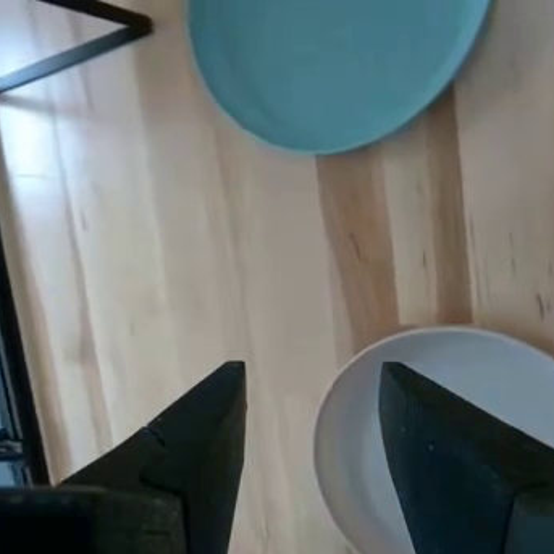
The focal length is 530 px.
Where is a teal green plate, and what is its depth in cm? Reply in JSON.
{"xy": [323, 70], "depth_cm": 32.3}
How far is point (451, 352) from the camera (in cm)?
31.8
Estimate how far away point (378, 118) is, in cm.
30.9
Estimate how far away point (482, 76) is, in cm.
28.6
